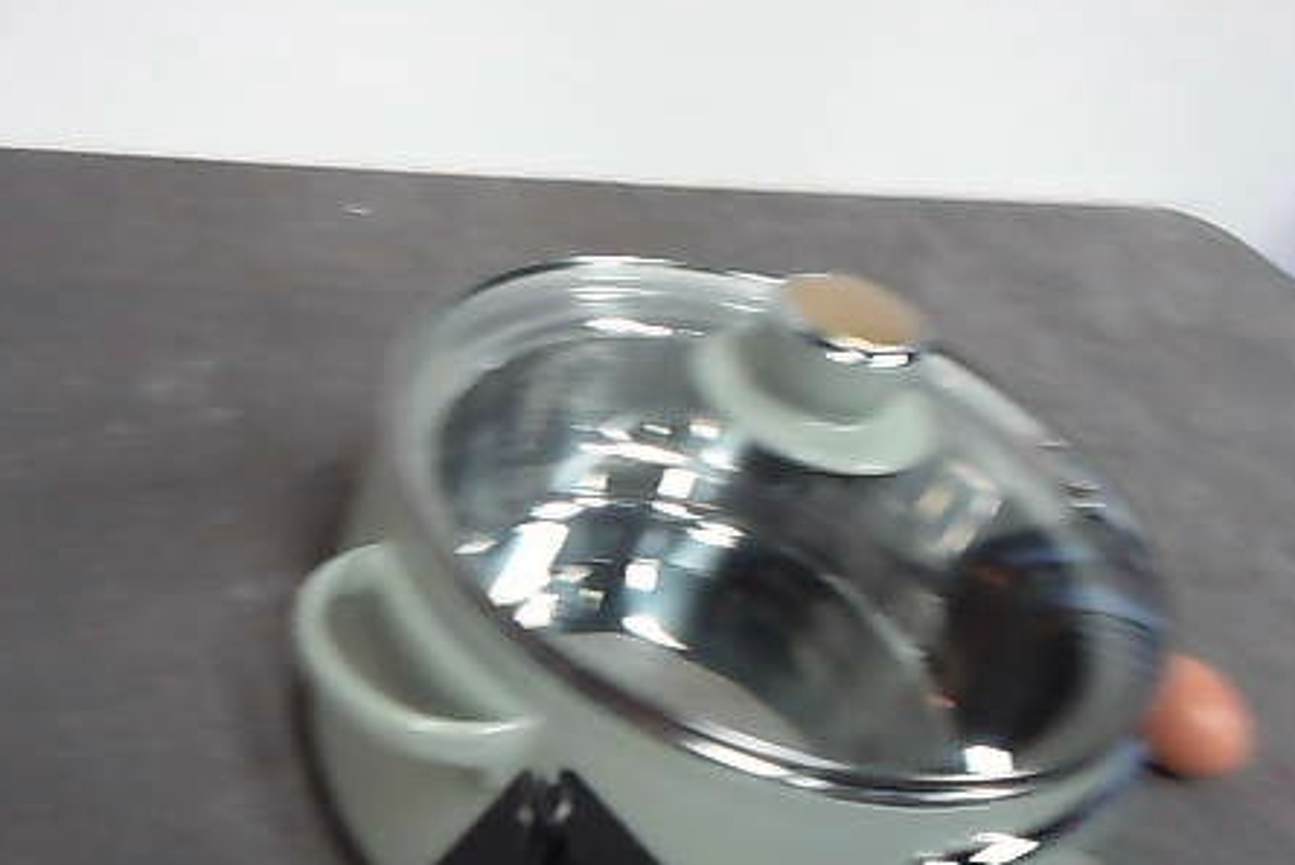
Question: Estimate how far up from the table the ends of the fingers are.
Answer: I'd estimate 0.248 metres.

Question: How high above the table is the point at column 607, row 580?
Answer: Its height is 0.035 metres.

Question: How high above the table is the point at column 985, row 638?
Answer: It's 0.084 metres up.

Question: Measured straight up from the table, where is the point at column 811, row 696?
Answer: It's 0.026 metres up.

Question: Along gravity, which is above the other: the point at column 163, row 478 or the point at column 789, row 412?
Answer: It's the point at column 789, row 412.

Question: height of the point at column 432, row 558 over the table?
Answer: Its height is 0.136 metres.

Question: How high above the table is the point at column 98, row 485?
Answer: It's 0.000 metres up.

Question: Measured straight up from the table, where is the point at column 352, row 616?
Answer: Its height is 0.109 metres.

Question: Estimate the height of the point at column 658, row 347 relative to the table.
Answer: It's 0.122 metres up.

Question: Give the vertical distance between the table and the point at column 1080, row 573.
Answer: It's 0.124 metres up.

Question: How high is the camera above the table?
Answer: The camera is at 0.350 metres.

